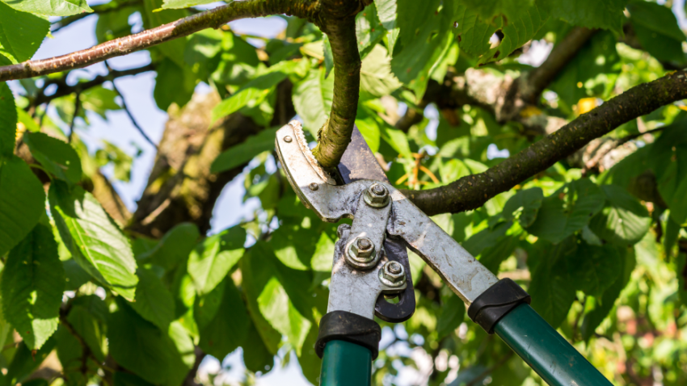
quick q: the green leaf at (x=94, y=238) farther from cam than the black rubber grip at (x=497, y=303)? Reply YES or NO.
YES
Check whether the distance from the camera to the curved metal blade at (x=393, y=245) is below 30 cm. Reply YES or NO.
NO
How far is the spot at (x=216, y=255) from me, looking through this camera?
Approximately 66.9 cm
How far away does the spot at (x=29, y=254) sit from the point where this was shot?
Approximately 53.5 cm
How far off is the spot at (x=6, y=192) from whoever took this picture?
Approximately 49.1 cm
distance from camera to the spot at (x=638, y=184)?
Approximately 68.7 cm
